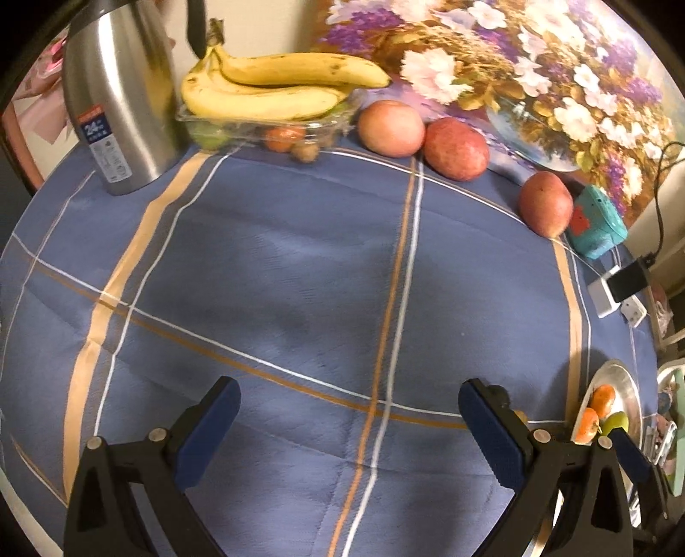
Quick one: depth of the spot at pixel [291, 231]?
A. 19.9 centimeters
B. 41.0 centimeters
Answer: A
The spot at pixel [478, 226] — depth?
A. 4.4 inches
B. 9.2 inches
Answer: B
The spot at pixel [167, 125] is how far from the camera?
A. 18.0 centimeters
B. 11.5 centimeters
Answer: A
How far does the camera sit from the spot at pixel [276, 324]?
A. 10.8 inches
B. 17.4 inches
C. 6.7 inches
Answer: C
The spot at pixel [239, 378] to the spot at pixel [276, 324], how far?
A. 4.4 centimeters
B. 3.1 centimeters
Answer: A
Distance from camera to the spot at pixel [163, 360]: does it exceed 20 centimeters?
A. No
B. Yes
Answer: A
